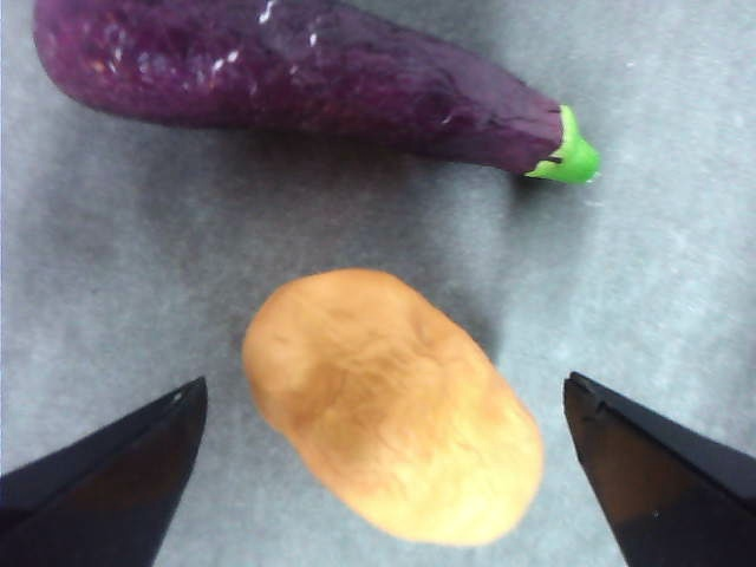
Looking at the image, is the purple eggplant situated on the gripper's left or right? Looks like left.
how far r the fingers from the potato 0.5 cm, roughly.
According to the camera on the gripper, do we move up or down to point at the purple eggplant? Up.
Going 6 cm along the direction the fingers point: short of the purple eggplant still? No
